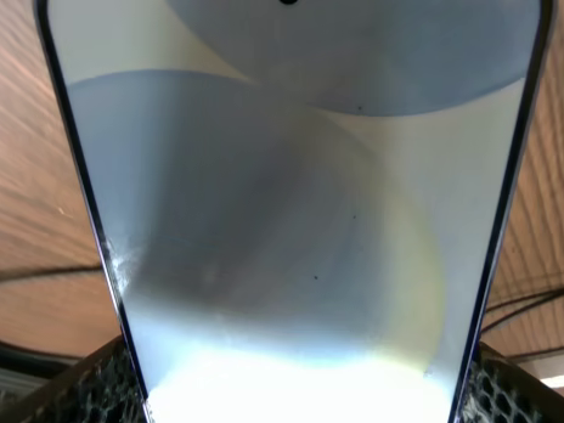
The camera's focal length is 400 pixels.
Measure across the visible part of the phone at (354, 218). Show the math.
Actual size ≈ 7.3 cm
Edges: (91, 218), (506, 218)
Size in pixels = 506 − 91 = 415 px
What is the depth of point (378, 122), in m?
0.06
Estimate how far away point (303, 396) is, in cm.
8.5
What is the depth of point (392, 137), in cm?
6.2
